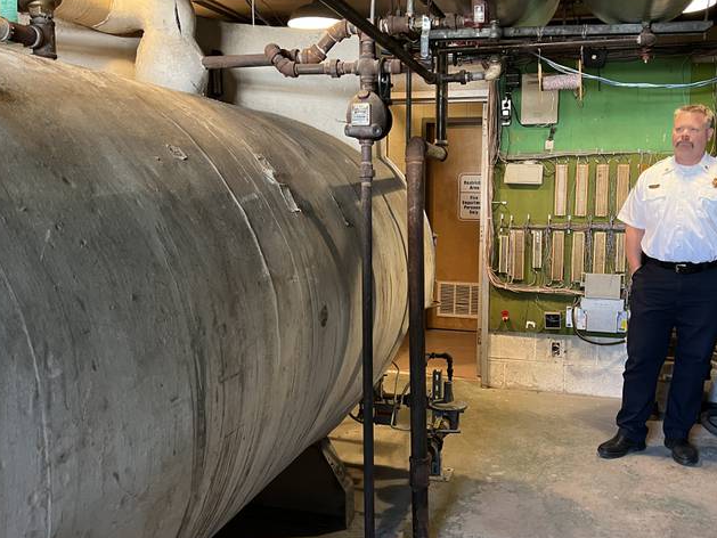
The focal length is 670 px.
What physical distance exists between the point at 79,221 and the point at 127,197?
0.41 feet

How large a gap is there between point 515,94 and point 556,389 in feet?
6.11

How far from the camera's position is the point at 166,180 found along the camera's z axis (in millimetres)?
1103

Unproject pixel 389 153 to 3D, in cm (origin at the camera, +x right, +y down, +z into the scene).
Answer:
(24, -89, 508)

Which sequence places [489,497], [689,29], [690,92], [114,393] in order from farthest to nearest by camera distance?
1. [690,92]
2. [489,497]
3. [689,29]
4. [114,393]

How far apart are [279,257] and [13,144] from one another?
0.60 meters

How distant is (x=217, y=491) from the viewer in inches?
46.3

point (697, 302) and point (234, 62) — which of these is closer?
point (234, 62)

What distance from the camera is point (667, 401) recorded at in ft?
11.2

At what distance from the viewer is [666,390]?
3.79 m

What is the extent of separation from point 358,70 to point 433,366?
10.5ft

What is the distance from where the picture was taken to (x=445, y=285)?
19.7ft

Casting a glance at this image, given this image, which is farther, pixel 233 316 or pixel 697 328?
pixel 697 328

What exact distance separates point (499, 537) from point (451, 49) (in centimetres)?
192

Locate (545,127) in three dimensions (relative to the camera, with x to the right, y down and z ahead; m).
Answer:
(1.16, -0.88, 4.07)

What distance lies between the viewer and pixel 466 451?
10.6 ft

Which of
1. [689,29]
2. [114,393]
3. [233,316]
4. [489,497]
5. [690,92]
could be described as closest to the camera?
[114,393]

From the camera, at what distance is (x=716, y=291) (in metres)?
3.09

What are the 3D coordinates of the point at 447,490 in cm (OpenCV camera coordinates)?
(38, 94, 283)

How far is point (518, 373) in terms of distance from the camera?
4.22 metres

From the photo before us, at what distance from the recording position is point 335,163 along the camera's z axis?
2058mm

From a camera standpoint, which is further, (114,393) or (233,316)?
(233,316)

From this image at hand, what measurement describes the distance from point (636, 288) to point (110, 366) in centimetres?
298
